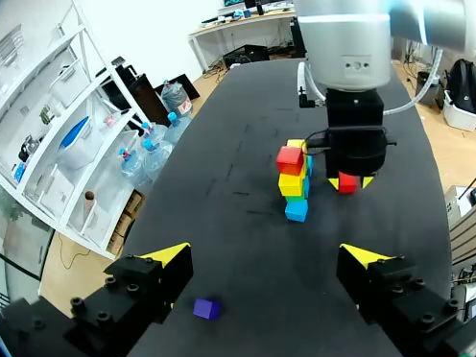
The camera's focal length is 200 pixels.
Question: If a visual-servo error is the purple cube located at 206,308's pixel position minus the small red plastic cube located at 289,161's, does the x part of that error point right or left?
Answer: left

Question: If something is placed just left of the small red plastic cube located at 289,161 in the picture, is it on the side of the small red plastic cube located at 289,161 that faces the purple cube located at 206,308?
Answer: yes

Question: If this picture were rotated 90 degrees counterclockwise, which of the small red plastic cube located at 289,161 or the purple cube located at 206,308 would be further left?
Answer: the small red plastic cube

